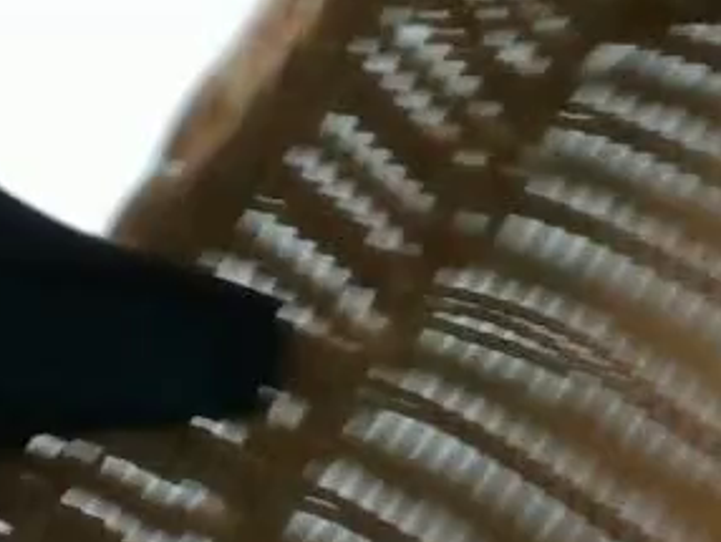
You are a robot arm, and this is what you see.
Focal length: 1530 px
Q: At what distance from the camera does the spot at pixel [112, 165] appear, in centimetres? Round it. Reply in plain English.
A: It's 56 cm away.
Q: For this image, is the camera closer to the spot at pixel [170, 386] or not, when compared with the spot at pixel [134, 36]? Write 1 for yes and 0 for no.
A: 1
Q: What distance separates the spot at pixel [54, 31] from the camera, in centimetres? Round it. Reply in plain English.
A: It's roughly 60 cm from the lens.
